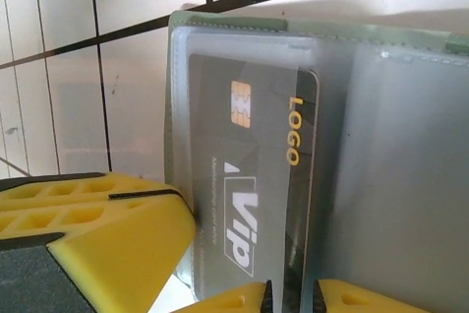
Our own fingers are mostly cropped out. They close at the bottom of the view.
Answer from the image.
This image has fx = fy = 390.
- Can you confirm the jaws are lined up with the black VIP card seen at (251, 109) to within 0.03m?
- no
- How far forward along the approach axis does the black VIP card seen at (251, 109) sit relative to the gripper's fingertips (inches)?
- 1.0in
